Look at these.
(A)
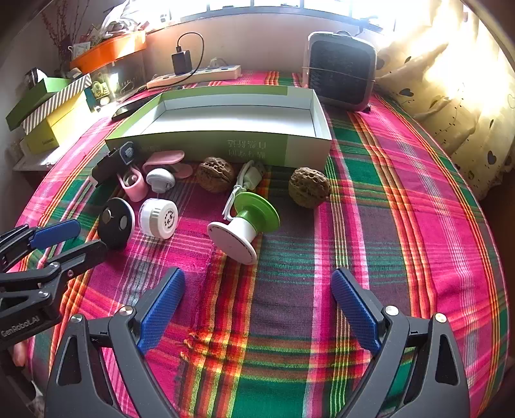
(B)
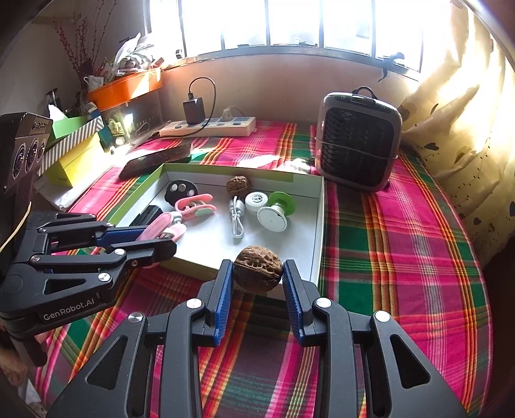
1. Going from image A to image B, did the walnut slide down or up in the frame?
down
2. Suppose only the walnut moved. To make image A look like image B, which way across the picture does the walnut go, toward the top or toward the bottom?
toward the bottom
